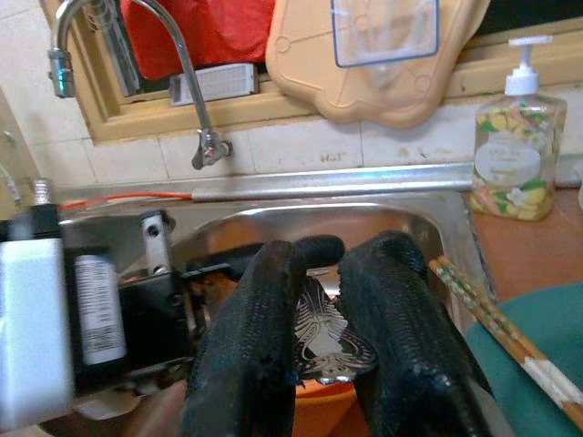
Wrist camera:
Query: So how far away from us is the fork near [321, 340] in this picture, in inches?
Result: 3.3in.
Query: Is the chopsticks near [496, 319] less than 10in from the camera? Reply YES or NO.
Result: YES.
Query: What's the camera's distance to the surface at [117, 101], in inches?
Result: 29.4in.
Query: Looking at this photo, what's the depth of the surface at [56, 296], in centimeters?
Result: 9.6cm.
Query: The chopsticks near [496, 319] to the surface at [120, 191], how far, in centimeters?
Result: 70.9cm.
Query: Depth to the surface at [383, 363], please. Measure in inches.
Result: 2.5in.
